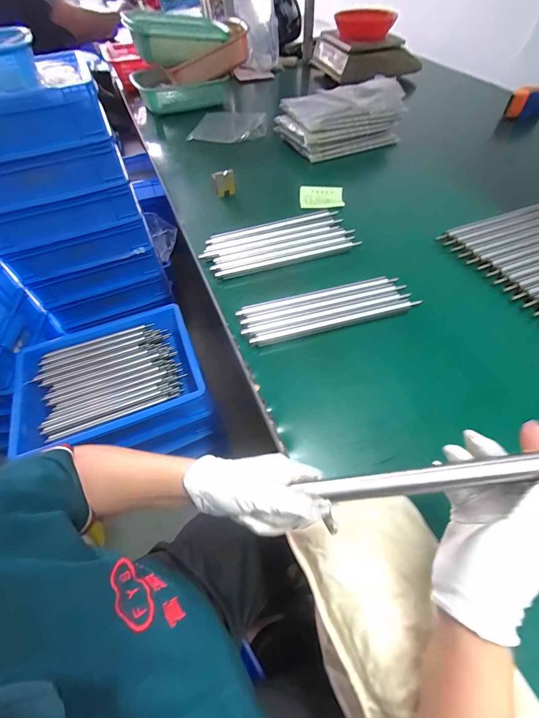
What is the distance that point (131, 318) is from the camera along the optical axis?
2.668 ft

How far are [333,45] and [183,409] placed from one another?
134.0cm

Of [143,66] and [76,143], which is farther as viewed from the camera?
[143,66]

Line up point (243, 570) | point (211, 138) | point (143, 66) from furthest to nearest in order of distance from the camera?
point (143, 66) → point (211, 138) → point (243, 570)

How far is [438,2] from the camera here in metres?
1.150

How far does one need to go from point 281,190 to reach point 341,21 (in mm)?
814

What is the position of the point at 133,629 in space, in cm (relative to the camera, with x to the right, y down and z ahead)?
(-9.1, 18.0, 21.0)

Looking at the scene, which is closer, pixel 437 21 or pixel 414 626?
pixel 414 626

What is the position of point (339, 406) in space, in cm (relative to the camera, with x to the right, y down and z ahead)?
(12.6, 8.5, 56.6)

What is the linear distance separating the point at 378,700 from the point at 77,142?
103.8cm

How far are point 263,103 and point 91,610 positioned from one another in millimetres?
1569

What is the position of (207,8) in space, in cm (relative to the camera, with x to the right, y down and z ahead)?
(-27.2, -154.8, 137.4)

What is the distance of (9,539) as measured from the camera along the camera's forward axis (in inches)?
7.53

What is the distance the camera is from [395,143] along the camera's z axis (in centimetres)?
83.4

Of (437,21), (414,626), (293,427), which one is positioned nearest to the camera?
(414,626)

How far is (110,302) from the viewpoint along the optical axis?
1.052 m

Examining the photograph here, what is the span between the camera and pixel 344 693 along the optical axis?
30.4cm

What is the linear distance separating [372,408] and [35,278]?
0.956m

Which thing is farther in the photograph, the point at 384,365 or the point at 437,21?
the point at 437,21

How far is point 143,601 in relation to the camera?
0.230 m

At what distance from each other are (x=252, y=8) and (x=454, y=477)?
1859 mm

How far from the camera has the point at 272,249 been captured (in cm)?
58.1

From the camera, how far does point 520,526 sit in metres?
0.217
